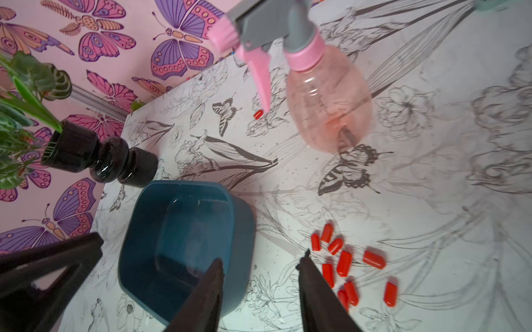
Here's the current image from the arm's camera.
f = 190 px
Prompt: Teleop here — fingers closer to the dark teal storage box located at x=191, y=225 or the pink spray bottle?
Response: The pink spray bottle.

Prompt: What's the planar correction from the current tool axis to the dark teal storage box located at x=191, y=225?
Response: 12.9 cm left, 15.9 cm down.

